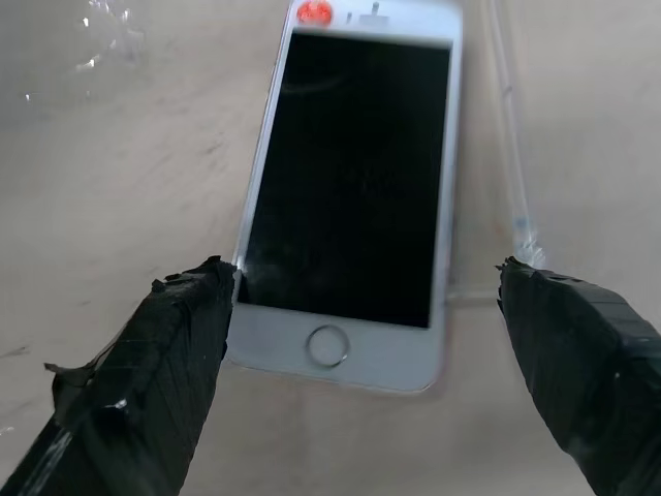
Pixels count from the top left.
### What is the distance between the camera and the spot at x=516, y=150? In cm, please. Format: JSON
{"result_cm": 12}

### Depth of the spot at x=489, y=106 from the viewer? In cm, please. Format: JSON
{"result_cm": 13}

### Say how far the spot at x=516, y=150 is from the spot at x=197, y=244. In cm, please. Format: JSON
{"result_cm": 10}

